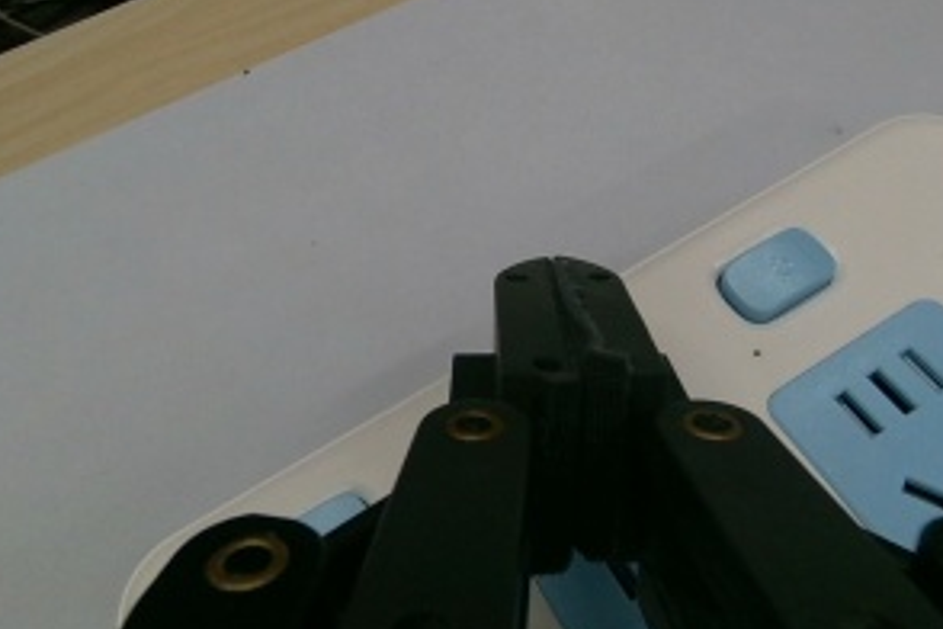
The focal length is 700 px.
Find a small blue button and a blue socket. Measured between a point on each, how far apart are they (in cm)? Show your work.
Small blue button: pixel (777, 271), depth ~ 11.5 cm
Blue socket: pixel (941, 450), depth ~ 9.8 cm
Offset across the image ~ 3.2 cm
Depth offset = 11.5 - 9.8 = 1.7 cm
Straight-line distance = sqrt(offset across the image**2 + depth offset**2) = sqrt(3.2**2 + 1.7**2) = 3.6 cm
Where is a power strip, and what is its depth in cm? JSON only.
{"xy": [931, 219], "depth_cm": 11.7}
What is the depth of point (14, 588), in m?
0.138
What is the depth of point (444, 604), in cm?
5.2
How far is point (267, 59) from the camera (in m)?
0.212
